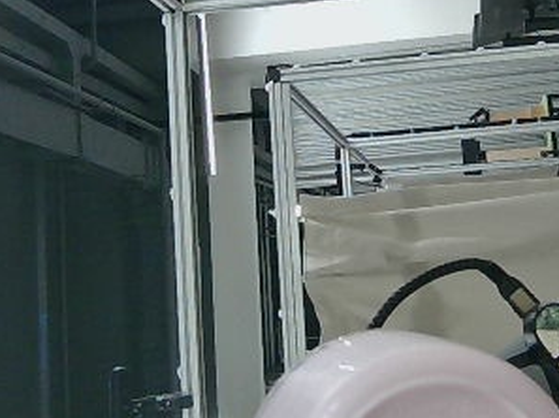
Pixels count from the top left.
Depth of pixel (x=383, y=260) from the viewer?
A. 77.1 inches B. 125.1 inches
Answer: A
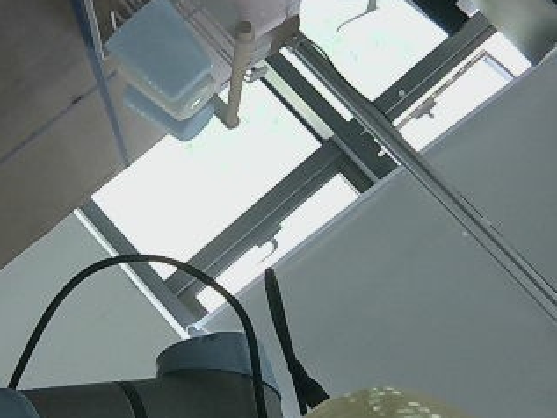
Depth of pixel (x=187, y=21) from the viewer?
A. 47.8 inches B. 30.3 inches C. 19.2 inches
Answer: B
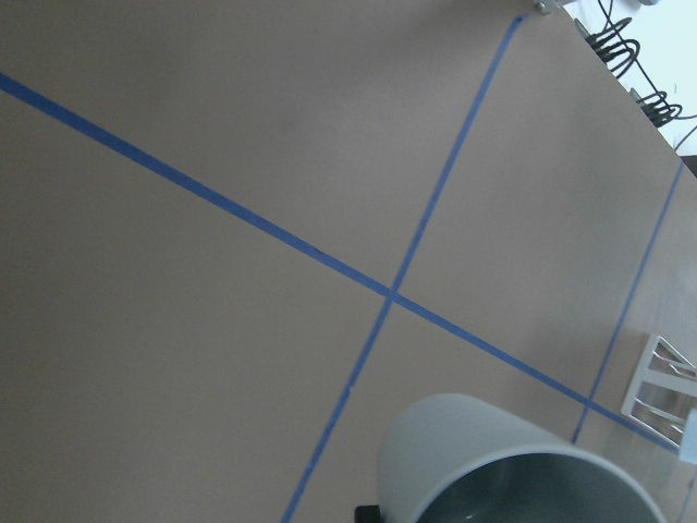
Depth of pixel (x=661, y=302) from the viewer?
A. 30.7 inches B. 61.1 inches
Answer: A
